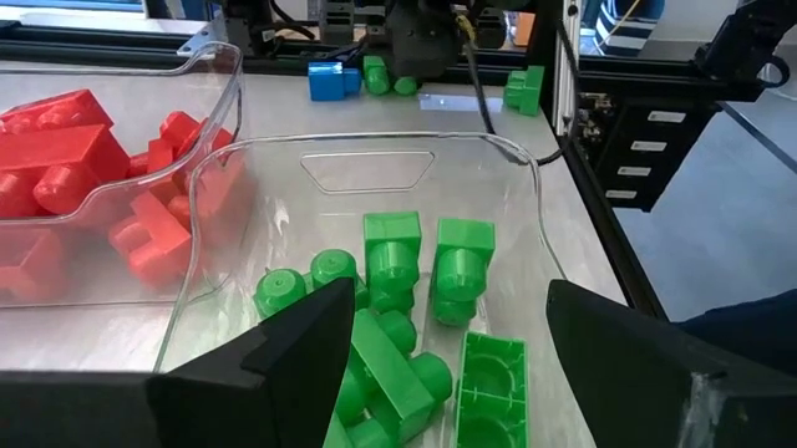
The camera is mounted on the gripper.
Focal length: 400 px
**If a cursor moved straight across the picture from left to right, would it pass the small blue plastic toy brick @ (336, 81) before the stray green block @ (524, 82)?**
Yes.

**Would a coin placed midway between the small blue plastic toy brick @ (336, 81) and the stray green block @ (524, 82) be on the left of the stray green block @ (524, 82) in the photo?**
Yes.

